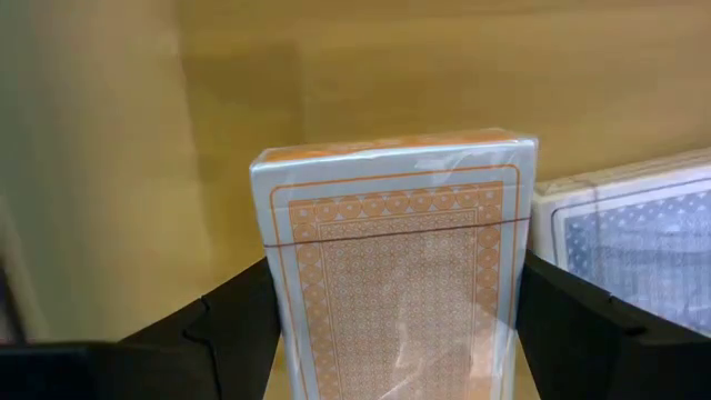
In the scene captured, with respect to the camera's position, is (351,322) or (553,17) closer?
(351,322)

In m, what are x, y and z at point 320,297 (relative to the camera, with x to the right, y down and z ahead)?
(-0.009, 0.023, 0.089)

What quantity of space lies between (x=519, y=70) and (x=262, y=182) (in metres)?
0.095

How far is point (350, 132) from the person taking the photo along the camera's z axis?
13.1 centimetres

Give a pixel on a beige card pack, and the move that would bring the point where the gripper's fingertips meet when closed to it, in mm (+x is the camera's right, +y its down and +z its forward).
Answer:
(401, 261), offset (0, -5, -23)

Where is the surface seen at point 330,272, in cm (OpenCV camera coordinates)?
(-0.7, 1.7, 8.7)

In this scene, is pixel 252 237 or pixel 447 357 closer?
pixel 447 357

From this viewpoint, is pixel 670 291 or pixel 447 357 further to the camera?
pixel 670 291

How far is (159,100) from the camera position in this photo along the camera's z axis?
0.433 ft

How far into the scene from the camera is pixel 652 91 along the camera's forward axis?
0.390 feet

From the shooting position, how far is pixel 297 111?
0.428ft

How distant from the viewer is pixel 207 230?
14.6 centimetres

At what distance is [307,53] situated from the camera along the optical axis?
0.411 feet

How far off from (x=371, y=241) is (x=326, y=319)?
24 mm

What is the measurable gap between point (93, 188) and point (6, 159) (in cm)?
3.7

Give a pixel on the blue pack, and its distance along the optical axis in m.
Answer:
(638, 240), 0.114 m

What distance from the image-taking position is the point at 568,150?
126mm

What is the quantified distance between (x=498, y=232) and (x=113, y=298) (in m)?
0.161

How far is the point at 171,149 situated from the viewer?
13.7 centimetres
